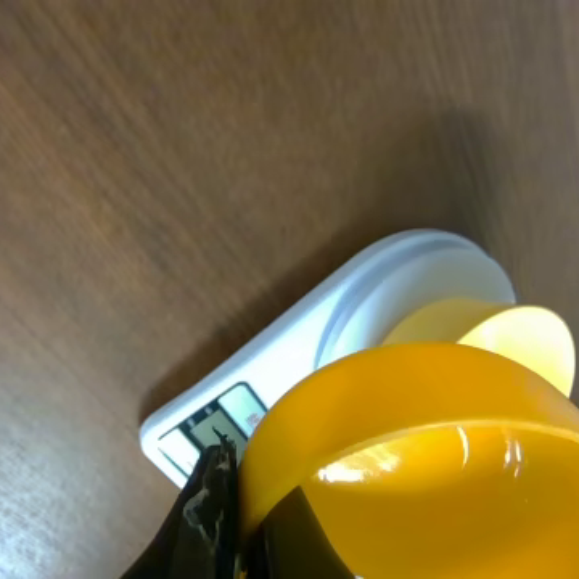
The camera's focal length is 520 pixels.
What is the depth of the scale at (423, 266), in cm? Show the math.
Real span ≈ 21.0 cm
Edge pixels: (142, 442), (483, 251)
Span in pixels = √((483 - 142)² + (442 - 251)²) = 391 px
Distance = focal length × real span / span in pixels = 520 × 21.0 / 391 = 27.9 cm
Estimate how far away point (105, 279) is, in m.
0.237
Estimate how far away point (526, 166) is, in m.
0.337
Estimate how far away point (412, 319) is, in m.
0.270
